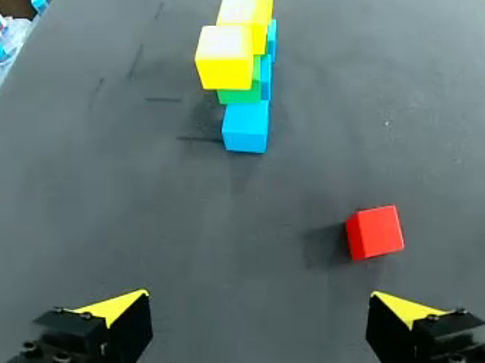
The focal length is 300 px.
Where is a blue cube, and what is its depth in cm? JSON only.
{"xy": [246, 123], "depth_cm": 20.8}
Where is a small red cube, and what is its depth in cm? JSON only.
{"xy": [374, 229], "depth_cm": 18.6}
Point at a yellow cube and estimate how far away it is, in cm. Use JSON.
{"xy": [223, 57], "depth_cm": 15.7}
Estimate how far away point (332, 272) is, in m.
0.205
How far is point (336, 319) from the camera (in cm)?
19.5
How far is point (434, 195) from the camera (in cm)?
22.1
